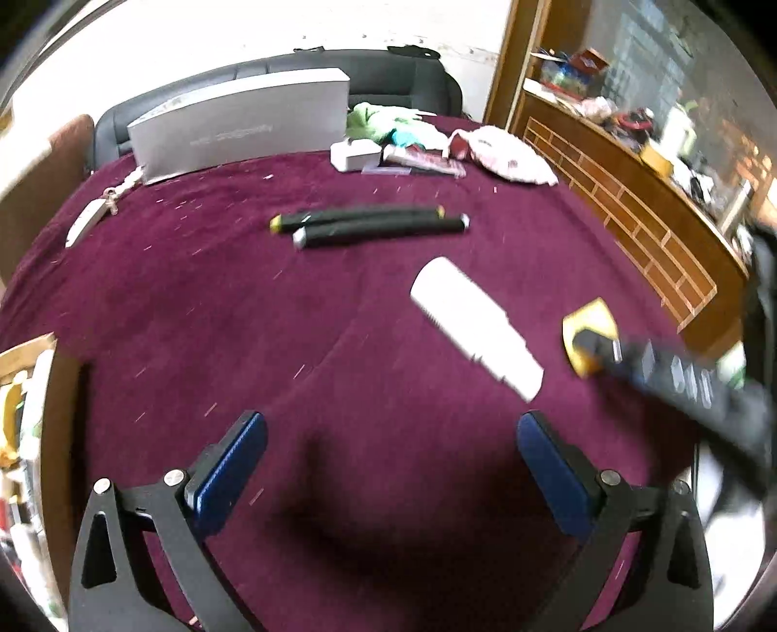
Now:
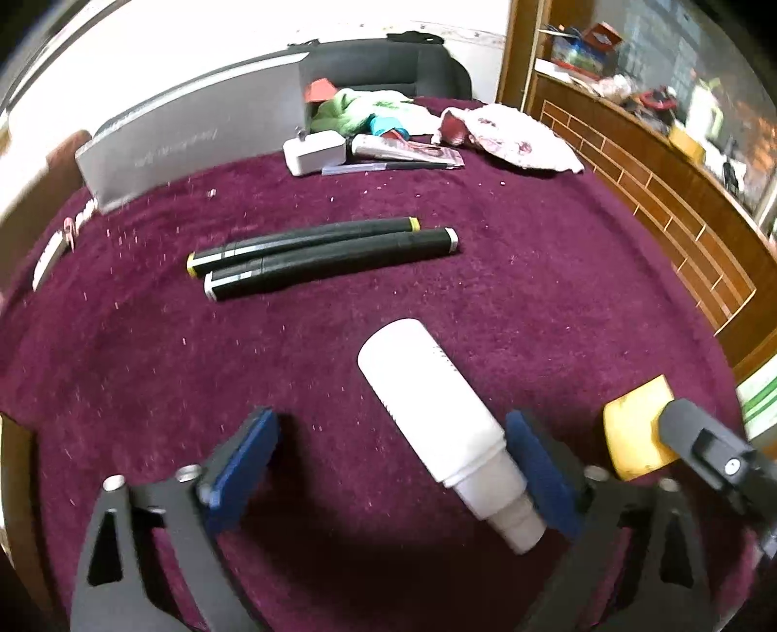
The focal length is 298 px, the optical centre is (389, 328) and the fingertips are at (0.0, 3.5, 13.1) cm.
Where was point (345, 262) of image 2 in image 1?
[394, 230]
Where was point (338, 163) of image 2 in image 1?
[374, 165]
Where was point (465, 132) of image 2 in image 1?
[468, 150]
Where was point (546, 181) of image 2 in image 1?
[528, 191]
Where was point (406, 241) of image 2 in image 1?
[434, 220]
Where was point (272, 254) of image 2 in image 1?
[348, 221]
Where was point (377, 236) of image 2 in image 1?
[415, 215]
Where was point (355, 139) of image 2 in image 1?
[386, 148]
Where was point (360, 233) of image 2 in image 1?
[405, 212]
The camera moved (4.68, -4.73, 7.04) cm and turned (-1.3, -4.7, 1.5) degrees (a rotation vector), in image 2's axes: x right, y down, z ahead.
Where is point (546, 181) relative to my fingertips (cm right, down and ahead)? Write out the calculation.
Match in image 1: (528, 191)
Lens distortion: too large to triangulate
Depth ≈ 24.0 cm
Right of the camera ≈ 15.6 cm
Down from the camera ≈ -14.6 cm
Offset = (right, down, depth) - fingertips = (15.6, -14.6, 24.0) - (0.0, 3.5, 13.1) = (15.6, -18.1, 10.9) cm
Between the fingers? no
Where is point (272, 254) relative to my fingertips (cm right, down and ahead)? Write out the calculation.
Match in image 1: (348, 221)
Lens distortion: small
Without the rotation = (348, 221) rotated by (1.3, 4.7, -1.5) degrees = (370, 215)
Disparity in x = 370 - 272 = 98 px
Pixels from centre = 370 - 389 = -19 px
Depth = (focal length × move right - pixels from centre × move ahead) / disparity = (298 × 4.68 - (-19) × 7.04) / 98 = (1394.64 - (-133.76)) / 98 = 1528.4 / 98 = 15.6 cm
Right of the camera ≈ -6.6 cm
Down from the camera ≈ -4.1 cm
Offset = (right, down, depth) - fingertips = (-6.6, -4.1, 15.6) - (0.0, 3.5, 13.1) = (-6.6, -7.6, 2.5) cm
Between the fingers? no
